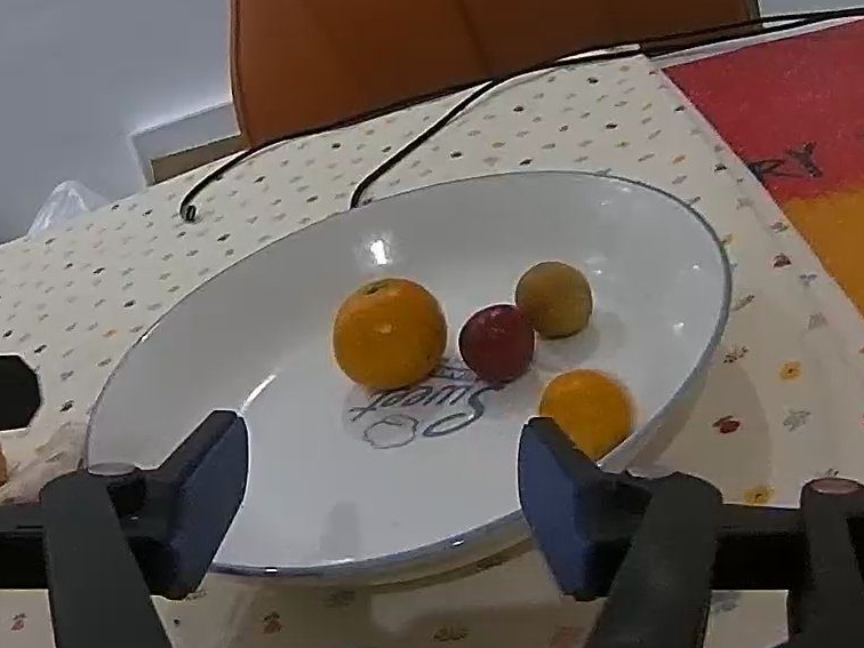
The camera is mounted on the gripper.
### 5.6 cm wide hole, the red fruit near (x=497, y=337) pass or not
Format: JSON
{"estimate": true}

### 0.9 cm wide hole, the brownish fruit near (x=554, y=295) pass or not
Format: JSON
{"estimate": false}

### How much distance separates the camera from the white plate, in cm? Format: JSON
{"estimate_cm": 25.4}

